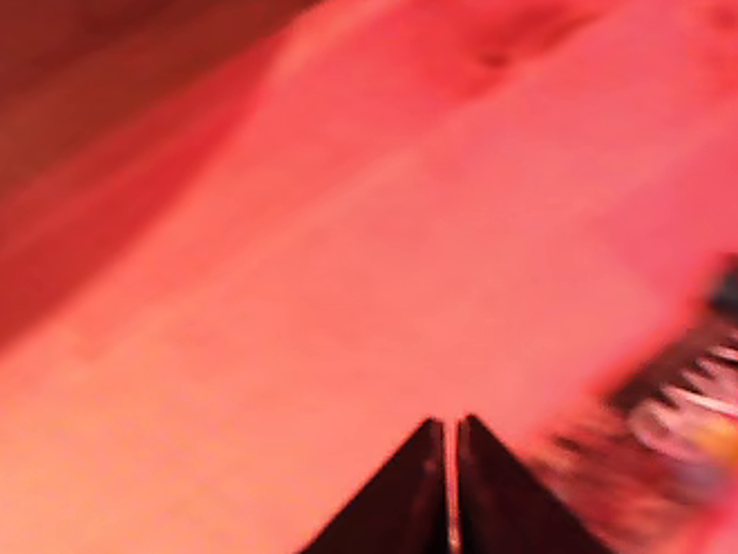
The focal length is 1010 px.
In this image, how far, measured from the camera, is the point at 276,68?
1.080ft

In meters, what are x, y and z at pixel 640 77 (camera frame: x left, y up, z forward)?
(-0.083, 0.061, 0.302)

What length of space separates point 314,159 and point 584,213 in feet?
0.28

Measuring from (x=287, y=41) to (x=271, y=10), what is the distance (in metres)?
0.01

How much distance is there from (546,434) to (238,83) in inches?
6.01

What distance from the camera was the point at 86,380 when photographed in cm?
29.5

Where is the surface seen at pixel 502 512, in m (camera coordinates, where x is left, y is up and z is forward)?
(-0.014, -0.024, 0.103)

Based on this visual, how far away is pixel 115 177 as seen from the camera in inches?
12.69

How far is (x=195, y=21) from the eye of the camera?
0.34 m

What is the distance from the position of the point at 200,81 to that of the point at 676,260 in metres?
0.16

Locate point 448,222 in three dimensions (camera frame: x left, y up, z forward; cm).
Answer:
(-2.3, 1.6, 29.4)

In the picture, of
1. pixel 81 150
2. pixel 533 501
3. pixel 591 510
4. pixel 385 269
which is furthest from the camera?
pixel 81 150

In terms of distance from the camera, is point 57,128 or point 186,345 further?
point 57,128

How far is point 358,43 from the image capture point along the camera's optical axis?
0.33 m

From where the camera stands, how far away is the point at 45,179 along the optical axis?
327 millimetres

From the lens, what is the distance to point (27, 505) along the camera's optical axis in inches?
11.13

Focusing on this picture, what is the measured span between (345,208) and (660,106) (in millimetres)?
99

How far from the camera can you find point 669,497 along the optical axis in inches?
9.84

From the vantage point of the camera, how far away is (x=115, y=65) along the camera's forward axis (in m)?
0.34

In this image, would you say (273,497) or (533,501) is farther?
(273,497)

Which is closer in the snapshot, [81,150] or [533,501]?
[533,501]

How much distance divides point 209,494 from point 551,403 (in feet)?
0.31

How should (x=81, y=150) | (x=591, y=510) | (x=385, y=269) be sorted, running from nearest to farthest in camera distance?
(x=591, y=510)
(x=385, y=269)
(x=81, y=150)
